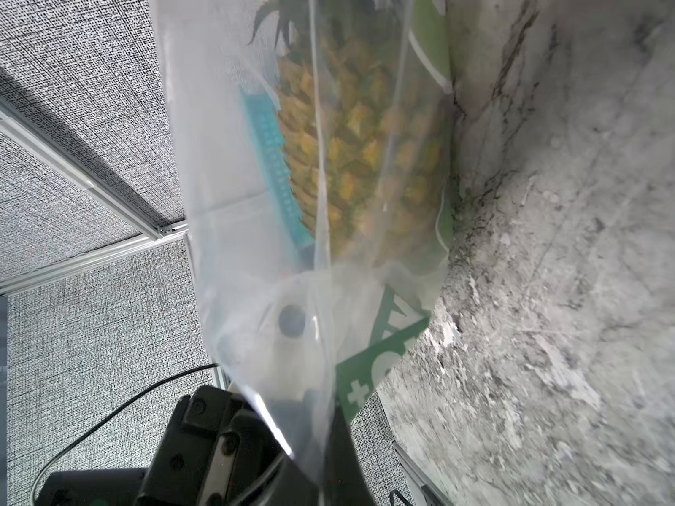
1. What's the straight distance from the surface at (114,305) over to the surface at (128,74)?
About 62.9 centimetres
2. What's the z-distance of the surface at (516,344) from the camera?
About 18.2 centimetres
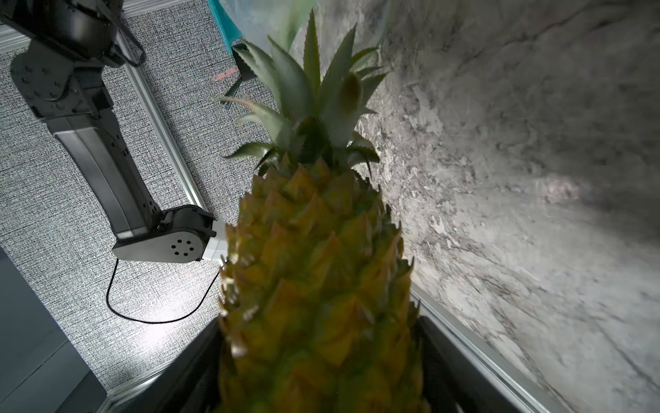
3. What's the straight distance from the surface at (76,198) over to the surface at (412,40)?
About 99.4 centimetres
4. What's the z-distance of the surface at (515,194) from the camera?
About 12.2 centimetres
